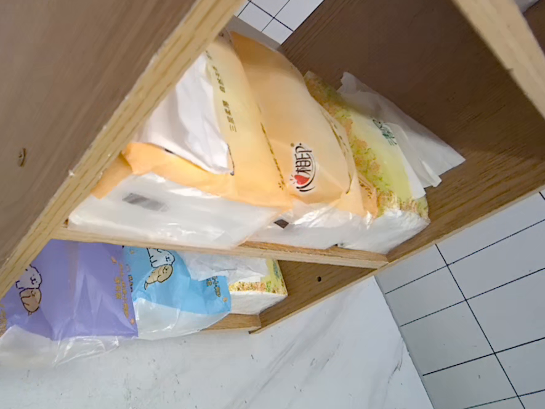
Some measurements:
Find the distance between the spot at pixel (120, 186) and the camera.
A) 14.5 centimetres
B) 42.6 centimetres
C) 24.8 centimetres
A
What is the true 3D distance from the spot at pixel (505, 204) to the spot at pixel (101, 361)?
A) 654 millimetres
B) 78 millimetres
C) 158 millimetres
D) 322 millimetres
D
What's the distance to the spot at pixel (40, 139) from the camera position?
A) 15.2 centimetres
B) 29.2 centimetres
A
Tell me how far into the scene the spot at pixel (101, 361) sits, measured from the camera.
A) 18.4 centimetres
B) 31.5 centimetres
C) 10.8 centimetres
B
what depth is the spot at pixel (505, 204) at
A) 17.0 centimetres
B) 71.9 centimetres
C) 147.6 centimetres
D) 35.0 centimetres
D
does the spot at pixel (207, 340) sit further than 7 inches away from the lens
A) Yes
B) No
A
